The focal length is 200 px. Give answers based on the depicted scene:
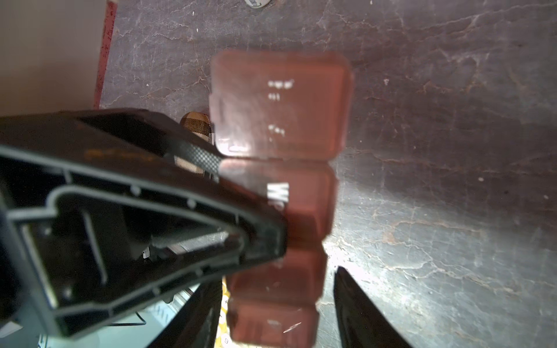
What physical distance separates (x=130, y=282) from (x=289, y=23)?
0.906 feet

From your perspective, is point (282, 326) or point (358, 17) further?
point (358, 17)

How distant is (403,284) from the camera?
0.187 m

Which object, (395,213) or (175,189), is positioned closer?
(175,189)

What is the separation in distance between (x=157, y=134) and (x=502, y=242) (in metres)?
0.258

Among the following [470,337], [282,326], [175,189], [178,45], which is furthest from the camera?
[178,45]

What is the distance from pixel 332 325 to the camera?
0.214 metres

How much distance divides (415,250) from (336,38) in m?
0.219

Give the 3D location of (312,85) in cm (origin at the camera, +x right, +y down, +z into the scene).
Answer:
(1.0, -2.1, 5.2)

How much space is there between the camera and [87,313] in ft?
0.213

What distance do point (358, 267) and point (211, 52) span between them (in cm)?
33.0

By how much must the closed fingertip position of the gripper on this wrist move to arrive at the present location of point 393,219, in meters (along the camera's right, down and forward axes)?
(0.116, -0.004, 0.096)

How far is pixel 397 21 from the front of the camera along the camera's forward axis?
191 mm

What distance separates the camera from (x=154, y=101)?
0.351m

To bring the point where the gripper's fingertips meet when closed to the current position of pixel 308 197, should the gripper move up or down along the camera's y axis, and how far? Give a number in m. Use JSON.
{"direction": "up", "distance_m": 0.042}

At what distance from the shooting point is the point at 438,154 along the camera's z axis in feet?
0.579

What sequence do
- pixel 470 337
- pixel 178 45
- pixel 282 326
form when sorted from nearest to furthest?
pixel 282 326, pixel 470 337, pixel 178 45

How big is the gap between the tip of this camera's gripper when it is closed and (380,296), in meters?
0.161

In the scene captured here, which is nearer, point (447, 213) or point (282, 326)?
point (282, 326)

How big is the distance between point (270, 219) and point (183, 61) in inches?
13.66

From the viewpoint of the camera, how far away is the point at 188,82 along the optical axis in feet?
1.031

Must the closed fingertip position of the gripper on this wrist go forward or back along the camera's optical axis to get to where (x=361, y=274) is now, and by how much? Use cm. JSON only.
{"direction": "forward", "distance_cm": 10.8}

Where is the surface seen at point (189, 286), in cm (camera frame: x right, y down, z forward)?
(-3.0, 3.9, 6.9)

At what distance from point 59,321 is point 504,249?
0.889 feet

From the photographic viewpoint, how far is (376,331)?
5.9cm

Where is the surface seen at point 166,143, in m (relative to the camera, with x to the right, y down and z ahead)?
(-0.050, -0.011, 0.089)

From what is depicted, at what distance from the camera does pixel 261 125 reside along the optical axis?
0.189ft
